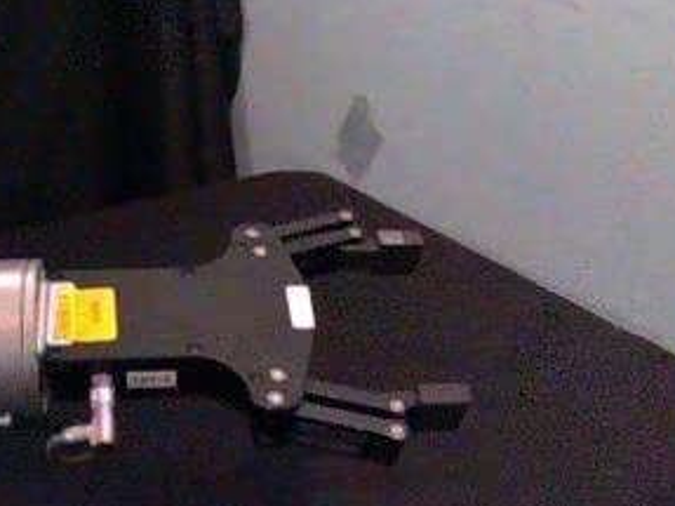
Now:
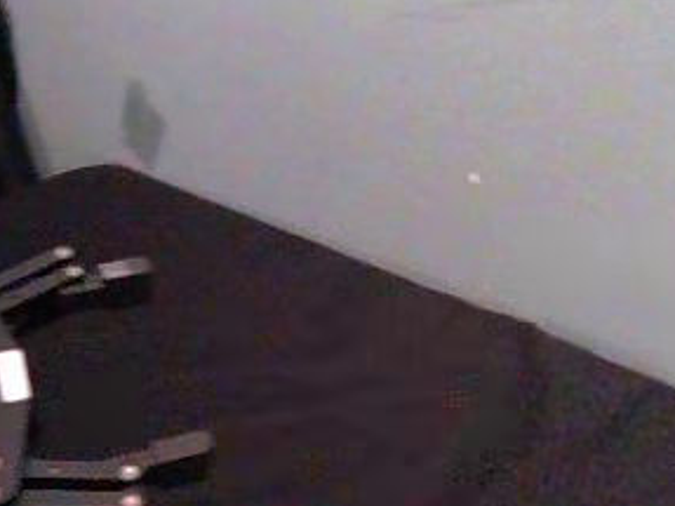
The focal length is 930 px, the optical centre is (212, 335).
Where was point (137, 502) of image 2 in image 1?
[402, 432]
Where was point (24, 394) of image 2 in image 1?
[310, 324]
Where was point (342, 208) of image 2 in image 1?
[551, 244]
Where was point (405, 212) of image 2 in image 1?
[618, 257]
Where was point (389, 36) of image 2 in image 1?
[641, 87]
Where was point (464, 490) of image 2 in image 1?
out of view
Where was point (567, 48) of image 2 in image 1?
out of view
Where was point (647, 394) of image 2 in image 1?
out of view
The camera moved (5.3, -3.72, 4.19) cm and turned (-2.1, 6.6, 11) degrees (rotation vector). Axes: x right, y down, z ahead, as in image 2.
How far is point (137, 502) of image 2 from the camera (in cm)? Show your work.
Match in image 1: (402, 432)
Lens distortion: small
Without the rotation = (402, 432) rotated by (2.1, -6.6, -11) degrees = (304, 369)
Shift in x = 304 - 137 = 167 px
Pixels from centre = 304 - 212 = 92 px
Depth = (focal length * move right - pixels from centre * move ahead) / shift = (930 * 5.3 - 92 * 4.19) / 167 = (4929 - 385.48) / 167 = 4543.52 / 167 = 27.2 cm
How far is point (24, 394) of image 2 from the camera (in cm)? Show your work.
Match in image 1: (310, 324)
Lens distortion: small
Without the rotation = (310, 324) rotated by (2.1, -6.6, -11) degrees = (196, 282)
Shift in x = 196 - 24 = 172 px
Pixels from centre = 196 - 212 = -16 px
Depth = (focal length * move right - pixels from centre * move ahead) / shift = (930 * 5.3 - (-16) * 4.19) / 172 = (4929 - (-67.04)) / 172 = 4996.04 / 172 = 29.0 cm
